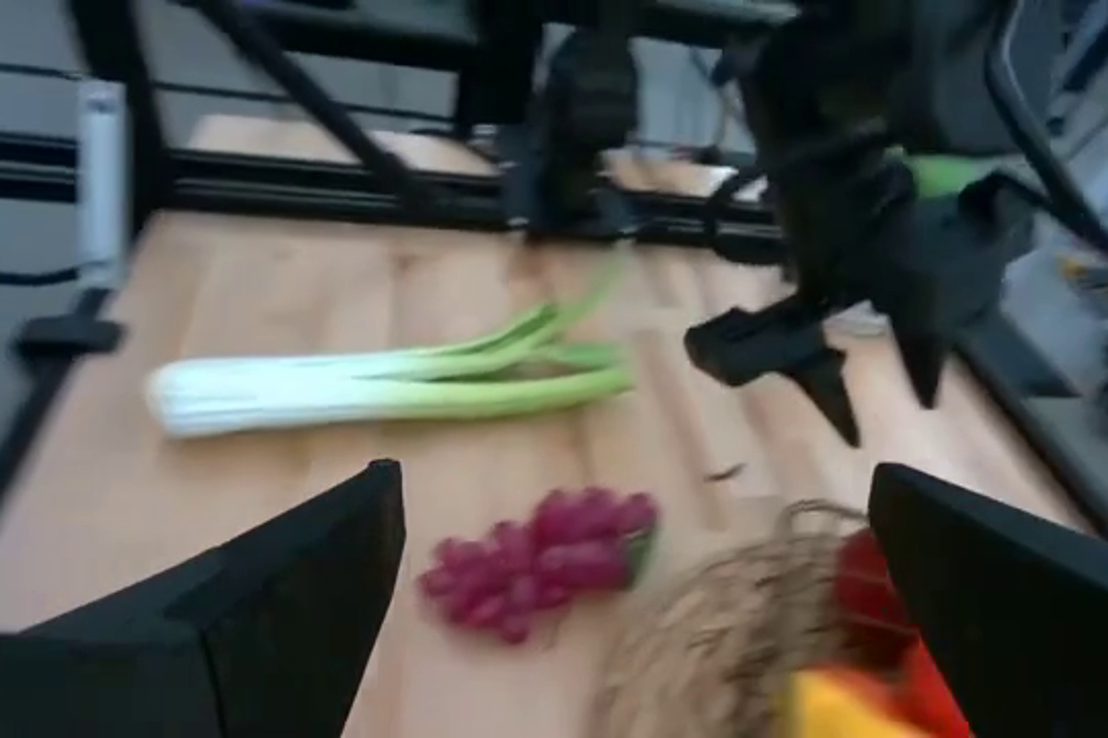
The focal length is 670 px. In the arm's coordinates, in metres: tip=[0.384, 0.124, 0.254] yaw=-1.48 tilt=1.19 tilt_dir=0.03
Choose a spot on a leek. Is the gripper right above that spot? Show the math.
Leek: at (388, 380)
Spot straight below the gripper: below the picture
Offset right in the picture ≈ -0.104 m
Offset up in the picture ≈ 0.246 m
Picture right, in the arm's axes = (cos(yaw), sin(yaw)) = (cos(-1.48), sin(-1.48)) = (0.091, -0.996)
Picture up, in the arm's axes = (-sin(yaw), cos(yaw)) = (0.996, 0.091)
Move = offset right × picture right + offset up × picture up = -0.104 × (0.091, -0.996) + 0.246 × (0.996, 0.091) = (0.236, 0.126) m
Goal = tip + move = (0.384, 0.124) + (0.236, 0.126) = (0.620, 0.250) m
Distance to move = √(0.236² + 0.126²) = 0.268 m
Lined up (within 0.02 m)? 0.268 ≥ 0.02, so no
